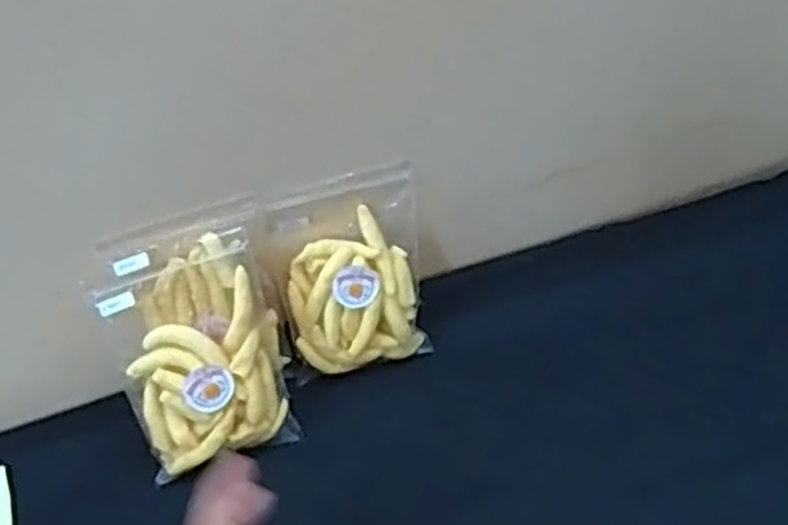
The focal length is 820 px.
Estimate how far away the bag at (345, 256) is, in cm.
54.0
